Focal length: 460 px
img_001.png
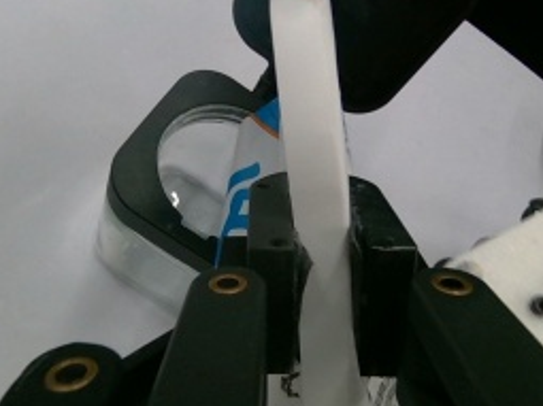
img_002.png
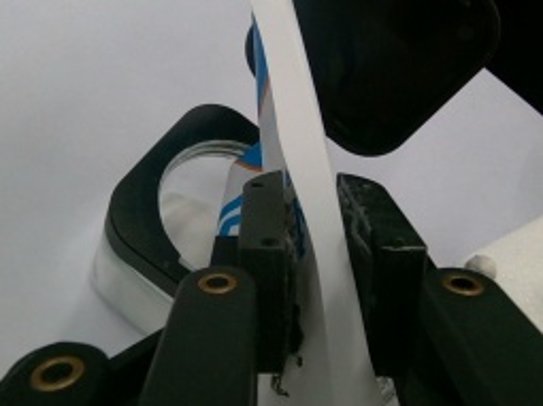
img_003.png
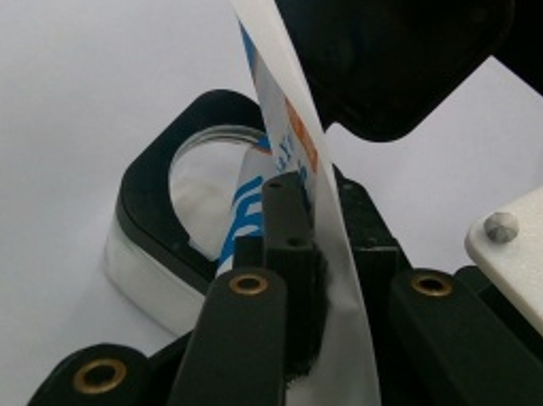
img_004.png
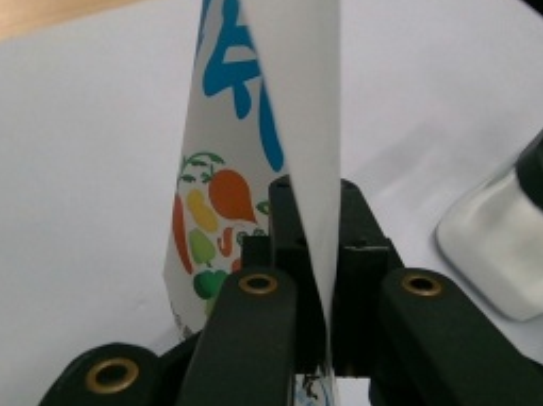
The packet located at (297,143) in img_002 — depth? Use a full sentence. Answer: The packet located at (297,143) in img_002 has a depth from the camera of 3.9 in.
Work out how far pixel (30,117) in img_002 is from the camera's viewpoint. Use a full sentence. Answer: Along the camera's viewing axis, pixel (30,117) in img_002 is 9.3 in out.
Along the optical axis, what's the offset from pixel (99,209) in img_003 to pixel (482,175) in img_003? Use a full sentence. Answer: How much farther pixel (482,175) in img_003 is than pixel (99,209) in img_003 from the camera: 5.0 in.
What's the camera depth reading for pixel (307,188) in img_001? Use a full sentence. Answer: The distance from the camera to pixel (307,188) in img_001 is 3.6 in.
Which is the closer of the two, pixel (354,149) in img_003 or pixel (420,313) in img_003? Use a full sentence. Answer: Of pixel (354,149) in img_003 and pixel (420,313) in img_003, the shallower in depth is pixel (420,313) in img_003.
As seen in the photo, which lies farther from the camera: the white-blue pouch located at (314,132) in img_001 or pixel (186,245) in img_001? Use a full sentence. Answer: Of the white-blue pouch located at (314,132) in img_001 and pixel (186,245) in img_001, the one with the larger depth is pixel (186,245) in img_001.
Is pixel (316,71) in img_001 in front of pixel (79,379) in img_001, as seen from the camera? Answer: No.
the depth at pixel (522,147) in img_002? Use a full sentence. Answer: Relative to the camera, pixel (522,147) in img_002 sits at a depth of 16.0 in.
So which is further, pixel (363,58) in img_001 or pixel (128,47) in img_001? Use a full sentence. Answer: Seen from the camera, of pixel (363,58) in img_001 and pixel (128,47) in img_001 the further one is pixel (128,47) in img_001.
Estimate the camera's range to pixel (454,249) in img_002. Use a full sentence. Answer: The estimated depth of pixel (454,249) in img_002 from the camera is 12.6 in.
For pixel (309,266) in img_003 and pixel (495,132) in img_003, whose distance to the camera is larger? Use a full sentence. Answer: From the camera's viewpoint, the farther of pixel (309,266) in img_003 and pixel (495,132) in img_003 is pixel (495,132) in img_003.
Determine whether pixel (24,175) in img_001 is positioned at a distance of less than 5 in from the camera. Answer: No.
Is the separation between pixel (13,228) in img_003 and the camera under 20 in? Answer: Yes.
